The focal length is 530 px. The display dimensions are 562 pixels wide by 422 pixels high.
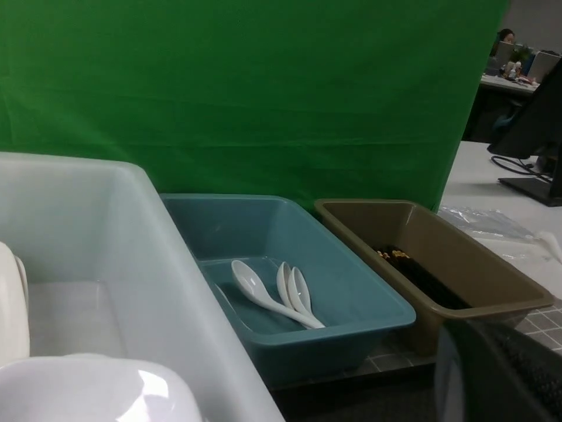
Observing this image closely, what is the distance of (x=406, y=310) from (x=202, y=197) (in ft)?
0.997

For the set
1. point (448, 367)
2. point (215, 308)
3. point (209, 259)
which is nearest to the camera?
point (448, 367)

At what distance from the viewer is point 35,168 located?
553 millimetres

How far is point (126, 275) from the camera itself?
0.557m

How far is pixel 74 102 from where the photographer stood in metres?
0.593

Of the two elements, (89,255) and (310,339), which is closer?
(310,339)

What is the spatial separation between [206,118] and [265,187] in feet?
0.469

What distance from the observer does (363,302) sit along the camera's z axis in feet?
2.071

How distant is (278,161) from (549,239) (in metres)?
0.705

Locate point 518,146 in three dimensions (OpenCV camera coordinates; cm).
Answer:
(65.3, -17.8, 146.1)

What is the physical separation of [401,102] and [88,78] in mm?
451

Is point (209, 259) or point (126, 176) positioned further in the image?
point (209, 259)

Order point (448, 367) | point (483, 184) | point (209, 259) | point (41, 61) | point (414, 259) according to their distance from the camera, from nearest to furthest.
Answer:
point (448, 367)
point (41, 61)
point (209, 259)
point (414, 259)
point (483, 184)

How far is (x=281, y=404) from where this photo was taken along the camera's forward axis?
1.725ft

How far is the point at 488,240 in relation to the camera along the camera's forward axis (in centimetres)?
108.5

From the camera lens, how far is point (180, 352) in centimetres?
41.2

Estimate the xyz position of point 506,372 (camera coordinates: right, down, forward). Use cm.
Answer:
(3.9, 2.8, 9.2)

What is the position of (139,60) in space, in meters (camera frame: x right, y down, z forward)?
(-0.161, -0.171, 0.604)

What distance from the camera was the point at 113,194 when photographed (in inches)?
23.40

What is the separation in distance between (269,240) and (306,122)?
18.1cm

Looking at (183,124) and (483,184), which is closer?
(183,124)

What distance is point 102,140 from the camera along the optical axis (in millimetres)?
627

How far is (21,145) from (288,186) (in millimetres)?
356
